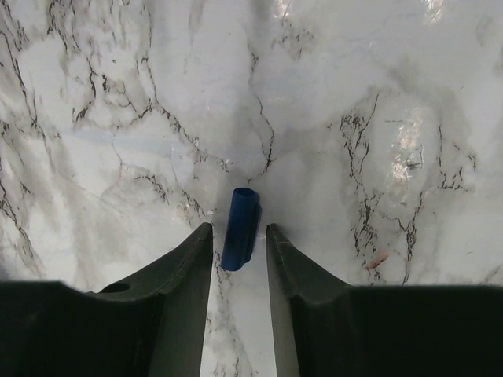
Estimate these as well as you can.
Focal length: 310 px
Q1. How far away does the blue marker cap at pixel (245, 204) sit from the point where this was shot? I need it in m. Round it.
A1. I'd say 0.14 m.

